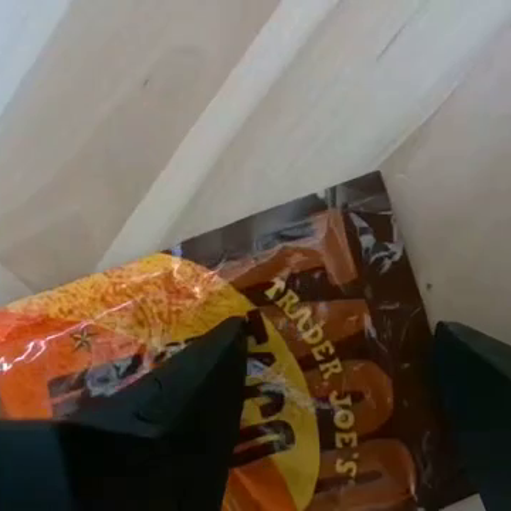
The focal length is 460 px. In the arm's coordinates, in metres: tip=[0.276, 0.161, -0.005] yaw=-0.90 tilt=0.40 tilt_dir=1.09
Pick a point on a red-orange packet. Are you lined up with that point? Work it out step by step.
Red-orange packet: pixel (300, 354)
Going straight down, the gripper lands at: (332, 340)
Error right in the image ≈ -0.006 m
Error up in the image ≈ -0.003 m
Image right, in the arm's axes = (cos(yaw), sin(yaw)) = (cos(-0.90), sin(-0.90)) = (0.622, -0.783)
Image up, in the arm's axes = (-sin(yaw), cos(yaw)) = (0.783, 0.622)
Move = error right * image right + error up * image up = -0.006 * (0.622, -0.783) + (-0.003) * (0.783, 0.622) = (-0.006, 0.003) m
Goal = tip + move = (0.276, 0.161) + (-0.006, 0.003) = (0.270, 0.164) m
Distance to move = sqrt((-0.006)^2 + 0.003^2) = 0.007 m
Lined up (within 0.02 m)? 0.007 < 0.02, so yes
